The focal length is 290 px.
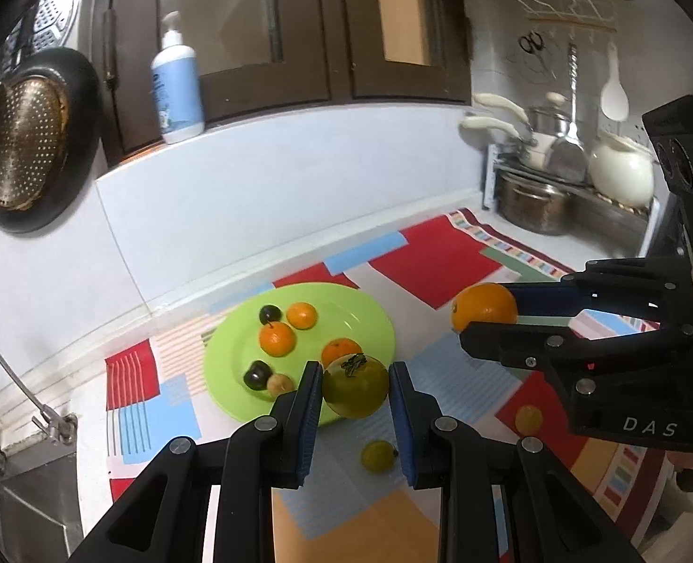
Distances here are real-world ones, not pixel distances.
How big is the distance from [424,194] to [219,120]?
395mm

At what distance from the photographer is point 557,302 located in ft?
0.391

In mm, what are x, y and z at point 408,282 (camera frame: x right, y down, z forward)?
(90, 1, 414)

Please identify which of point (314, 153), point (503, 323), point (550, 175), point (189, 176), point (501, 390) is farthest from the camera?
point (550, 175)

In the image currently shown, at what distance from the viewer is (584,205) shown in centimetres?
54.1

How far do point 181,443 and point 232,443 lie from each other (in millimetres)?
16

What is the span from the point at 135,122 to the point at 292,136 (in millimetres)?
232

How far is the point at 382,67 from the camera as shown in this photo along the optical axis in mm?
426

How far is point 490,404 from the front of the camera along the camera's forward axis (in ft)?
0.774

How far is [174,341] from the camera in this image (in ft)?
1.106

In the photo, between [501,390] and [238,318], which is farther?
[238,318]

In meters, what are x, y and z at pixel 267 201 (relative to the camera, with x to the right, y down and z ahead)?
(-0.109, -0.111, 0.380)

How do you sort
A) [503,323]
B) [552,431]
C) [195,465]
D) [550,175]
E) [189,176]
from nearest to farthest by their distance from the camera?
[195,465], [503,323], [552,431], [189,176], [550,175]

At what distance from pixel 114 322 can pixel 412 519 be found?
43.0 centimetres

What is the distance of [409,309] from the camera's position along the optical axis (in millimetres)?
365

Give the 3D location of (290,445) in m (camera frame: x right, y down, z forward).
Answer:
(-0.016, 0.046, 0.071)

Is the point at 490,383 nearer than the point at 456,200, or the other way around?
the point at 490,383

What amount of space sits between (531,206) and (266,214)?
513mm

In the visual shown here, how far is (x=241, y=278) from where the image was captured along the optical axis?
39.4 cm

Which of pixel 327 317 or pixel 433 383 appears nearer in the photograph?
pixel 433 383

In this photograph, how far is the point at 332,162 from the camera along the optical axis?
40.6 centimetres

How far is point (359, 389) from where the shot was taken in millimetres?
107

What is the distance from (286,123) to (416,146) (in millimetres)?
245
